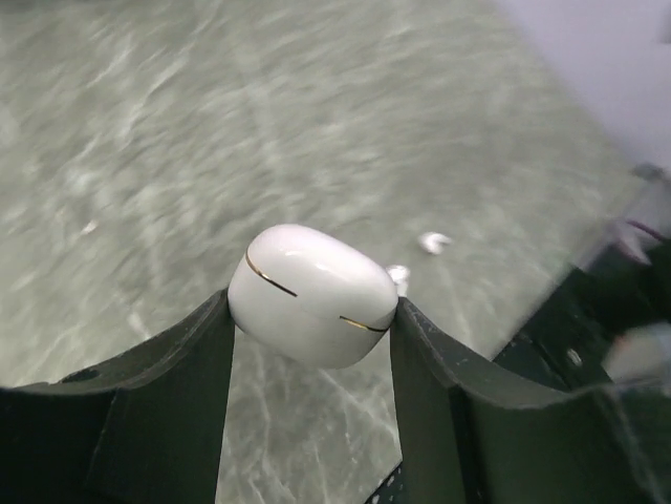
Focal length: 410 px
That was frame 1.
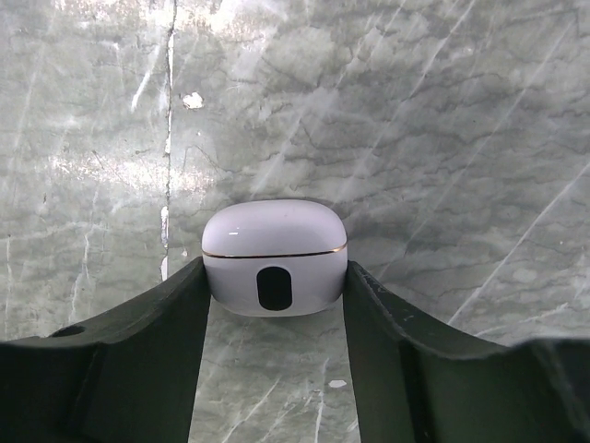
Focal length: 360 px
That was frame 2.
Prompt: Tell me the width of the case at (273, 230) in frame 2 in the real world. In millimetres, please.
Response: 51 millimetres

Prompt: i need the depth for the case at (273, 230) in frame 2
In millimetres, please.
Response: 124 millimetres

